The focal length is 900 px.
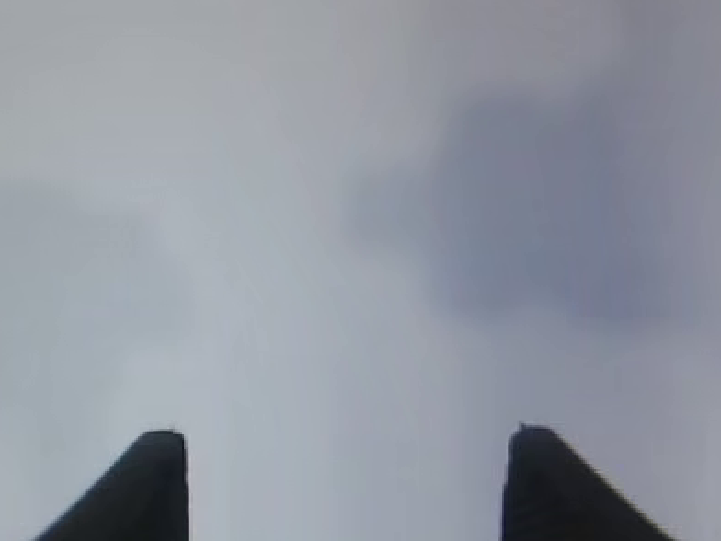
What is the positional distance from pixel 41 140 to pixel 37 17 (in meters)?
0.037

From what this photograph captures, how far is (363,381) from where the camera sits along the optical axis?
10.36 inches

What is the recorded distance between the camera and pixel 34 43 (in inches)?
10.43

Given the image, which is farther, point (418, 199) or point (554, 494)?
point (418, 199)

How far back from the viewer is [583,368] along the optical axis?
26.6cm

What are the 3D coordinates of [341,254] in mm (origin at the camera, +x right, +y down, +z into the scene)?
(-6, -5, 265)

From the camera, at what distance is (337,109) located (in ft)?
0.878

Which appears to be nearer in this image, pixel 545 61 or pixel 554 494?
pixel 554 494

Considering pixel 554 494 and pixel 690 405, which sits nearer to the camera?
pixel 554 494

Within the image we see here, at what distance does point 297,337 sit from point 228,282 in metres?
0.026

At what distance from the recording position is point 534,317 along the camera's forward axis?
0.266 m

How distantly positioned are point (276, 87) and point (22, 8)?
3.10 inches

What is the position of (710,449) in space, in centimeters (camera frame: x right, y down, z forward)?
(10.1, 5.2, 26.6)

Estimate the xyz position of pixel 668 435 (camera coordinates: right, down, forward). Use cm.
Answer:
(8.9, 4.7, 26.6)

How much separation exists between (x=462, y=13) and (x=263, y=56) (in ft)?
0.199

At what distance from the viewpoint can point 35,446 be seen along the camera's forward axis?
0.846 feet

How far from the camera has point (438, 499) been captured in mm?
262

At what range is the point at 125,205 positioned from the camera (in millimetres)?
263

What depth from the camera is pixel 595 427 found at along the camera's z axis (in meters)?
0.265

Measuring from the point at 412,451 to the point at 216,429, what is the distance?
0.057 metres

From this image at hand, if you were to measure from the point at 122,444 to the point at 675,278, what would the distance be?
16.8cm
